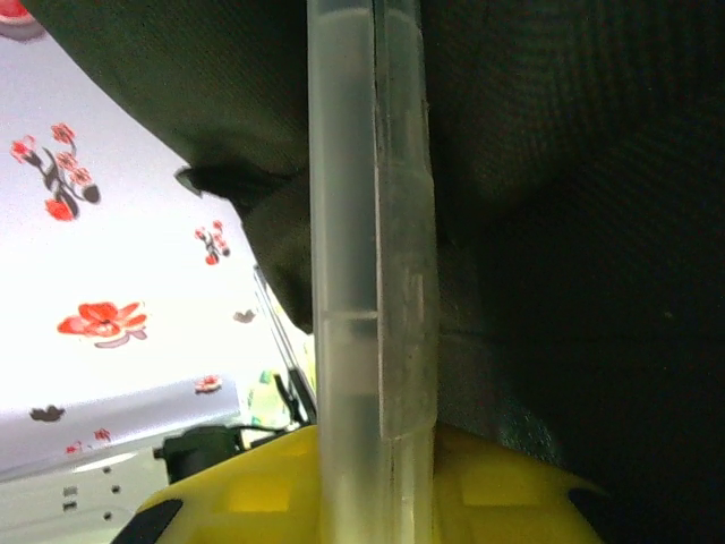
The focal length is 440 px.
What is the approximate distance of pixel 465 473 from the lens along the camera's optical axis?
6.9cm

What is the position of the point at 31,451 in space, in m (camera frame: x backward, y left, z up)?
(-0.664, 0.509, -0.272)

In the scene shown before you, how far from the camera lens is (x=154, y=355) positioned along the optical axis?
0.676 m

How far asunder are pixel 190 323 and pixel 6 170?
300mm

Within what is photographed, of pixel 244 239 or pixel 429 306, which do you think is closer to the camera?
pixel 429 306

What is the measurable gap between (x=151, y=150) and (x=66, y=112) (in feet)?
0.301

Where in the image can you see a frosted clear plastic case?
(368,227)

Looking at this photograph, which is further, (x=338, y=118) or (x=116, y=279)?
(x=116, y=279)

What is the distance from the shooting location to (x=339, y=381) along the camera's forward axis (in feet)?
0.211

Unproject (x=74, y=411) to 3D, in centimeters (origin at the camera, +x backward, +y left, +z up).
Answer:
(-66.4, 44.3, -21.2)

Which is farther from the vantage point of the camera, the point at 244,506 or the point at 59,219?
the point at 59,219

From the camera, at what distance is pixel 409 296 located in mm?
67

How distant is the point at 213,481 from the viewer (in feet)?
0.223

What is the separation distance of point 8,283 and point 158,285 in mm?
170

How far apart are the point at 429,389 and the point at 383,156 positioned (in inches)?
1.43

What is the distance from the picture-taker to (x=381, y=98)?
0.219ft

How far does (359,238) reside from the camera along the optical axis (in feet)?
0.214

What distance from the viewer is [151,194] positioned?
0.562 m
